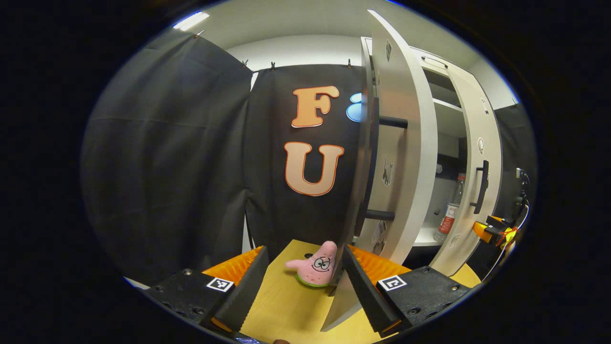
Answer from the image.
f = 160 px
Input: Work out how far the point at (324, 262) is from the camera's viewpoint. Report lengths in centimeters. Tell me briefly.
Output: Somewhere near 39.1 centimetres.
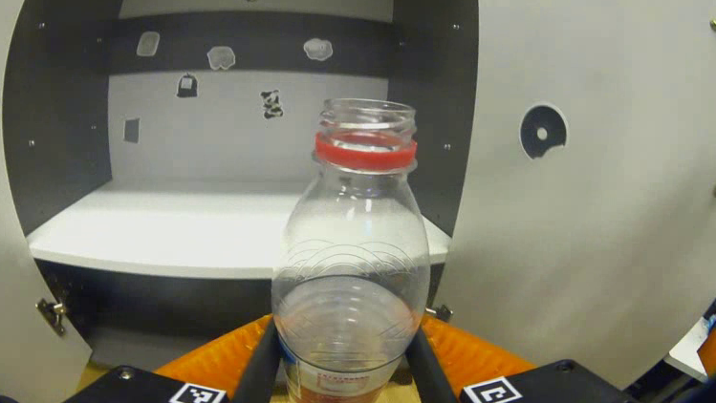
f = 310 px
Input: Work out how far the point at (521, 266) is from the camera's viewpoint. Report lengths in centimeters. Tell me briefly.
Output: Somewhere near 22.7 centimetres.
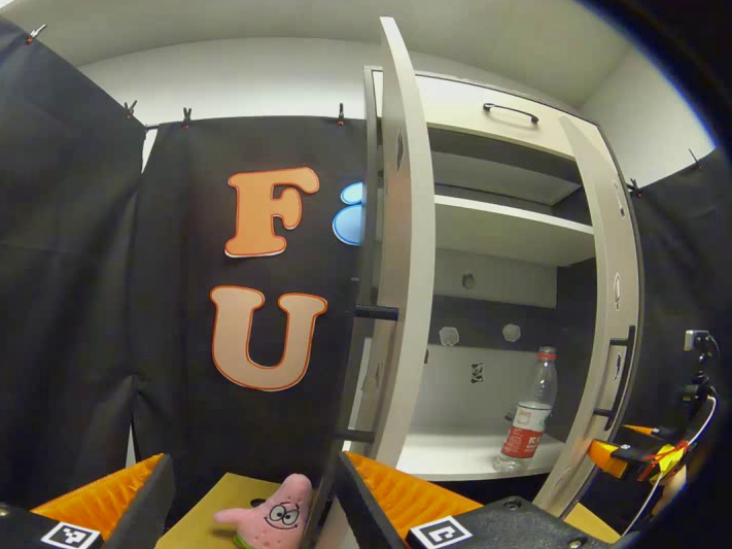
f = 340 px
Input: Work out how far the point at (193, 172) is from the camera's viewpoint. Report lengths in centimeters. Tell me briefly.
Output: Somewhere near 89.0 centimetres.
